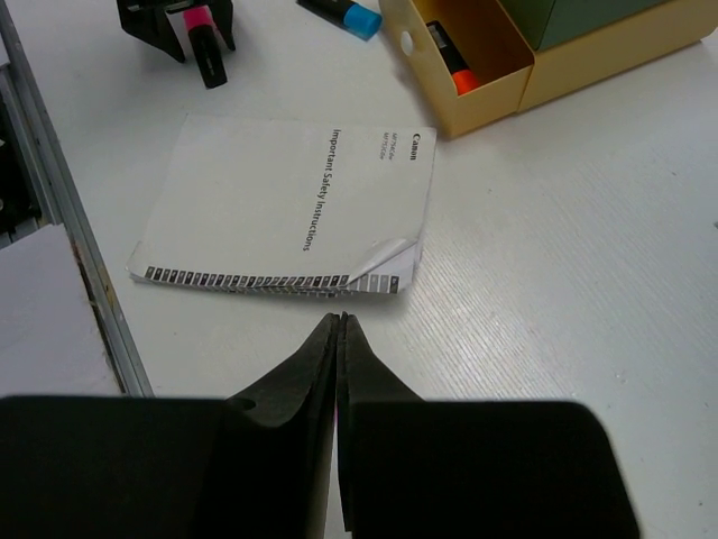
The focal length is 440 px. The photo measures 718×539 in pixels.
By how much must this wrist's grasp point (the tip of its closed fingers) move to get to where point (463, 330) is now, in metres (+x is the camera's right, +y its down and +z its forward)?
(0.091, 0.028, 0.209)

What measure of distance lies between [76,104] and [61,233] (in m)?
0.156

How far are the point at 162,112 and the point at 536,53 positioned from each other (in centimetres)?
36.8

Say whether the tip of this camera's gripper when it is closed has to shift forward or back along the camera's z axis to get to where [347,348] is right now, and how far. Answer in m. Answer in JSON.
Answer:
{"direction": "back", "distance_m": 0.038}

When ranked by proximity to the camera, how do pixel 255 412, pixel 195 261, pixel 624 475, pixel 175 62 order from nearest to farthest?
1. pixel 255 412
2. pixel 624 475
3. pixel 195 261
4. pixel 175 62

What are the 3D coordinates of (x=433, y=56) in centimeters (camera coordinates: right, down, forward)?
(6.3, -18.5, 36.9)

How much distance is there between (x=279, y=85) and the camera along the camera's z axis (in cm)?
45.5

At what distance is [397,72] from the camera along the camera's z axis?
1.456 ft

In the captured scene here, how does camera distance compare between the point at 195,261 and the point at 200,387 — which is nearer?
the point at 200,387

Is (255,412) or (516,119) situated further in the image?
(516,119)

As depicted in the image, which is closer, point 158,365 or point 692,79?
point 158,365

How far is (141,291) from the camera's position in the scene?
401mm

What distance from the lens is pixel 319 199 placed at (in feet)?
1.313

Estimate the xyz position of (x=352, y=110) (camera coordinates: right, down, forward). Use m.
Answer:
(-0.006, -0.164, 0.434)

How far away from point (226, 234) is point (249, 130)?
115 mm

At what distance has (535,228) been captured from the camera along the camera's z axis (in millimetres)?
378

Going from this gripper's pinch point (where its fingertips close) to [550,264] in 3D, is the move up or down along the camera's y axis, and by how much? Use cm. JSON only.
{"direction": "up", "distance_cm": 2.6}

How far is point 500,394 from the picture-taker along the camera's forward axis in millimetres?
340

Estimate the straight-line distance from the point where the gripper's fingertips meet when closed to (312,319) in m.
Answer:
0.228

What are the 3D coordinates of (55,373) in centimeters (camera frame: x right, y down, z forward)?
(-26.7, 8.5, 38.2)

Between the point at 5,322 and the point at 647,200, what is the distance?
0.588m

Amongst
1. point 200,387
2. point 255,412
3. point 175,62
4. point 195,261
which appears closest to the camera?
point 255,412

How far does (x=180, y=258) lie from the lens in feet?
1.301

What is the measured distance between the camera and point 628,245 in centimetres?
36.4

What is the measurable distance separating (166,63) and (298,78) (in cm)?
15.6

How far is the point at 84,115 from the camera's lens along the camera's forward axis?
18.61 inches

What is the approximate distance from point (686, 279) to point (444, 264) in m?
0.193
